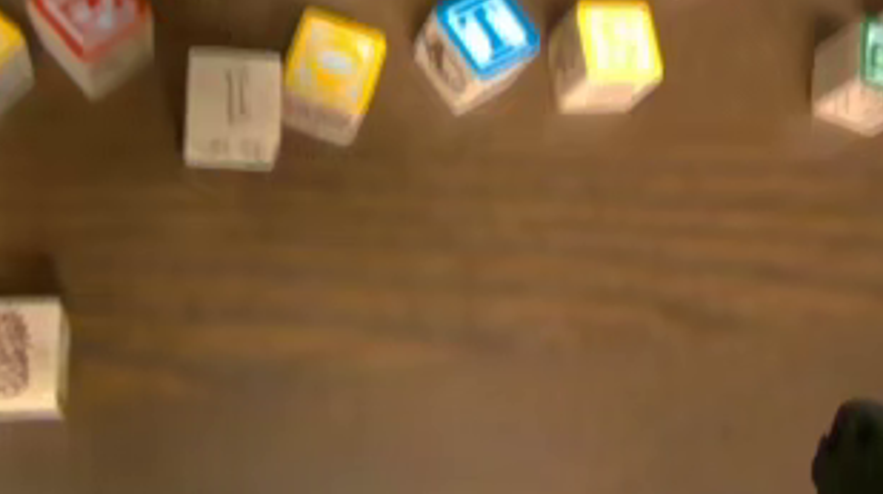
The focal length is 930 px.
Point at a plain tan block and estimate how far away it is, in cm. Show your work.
Pixel: (4, 358)
Edges: (4, 298), (4, 421)
Size in pixels = 421 - 298 = 123 px
Physical size ≈ 3.3 cm
Distance from the camera = focal length * physical size / size in pixels = 930 * 3.3 / 123 = 25.0 cm
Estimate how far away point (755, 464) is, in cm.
32.3
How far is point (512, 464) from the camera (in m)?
0.30
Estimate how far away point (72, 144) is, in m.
0.32
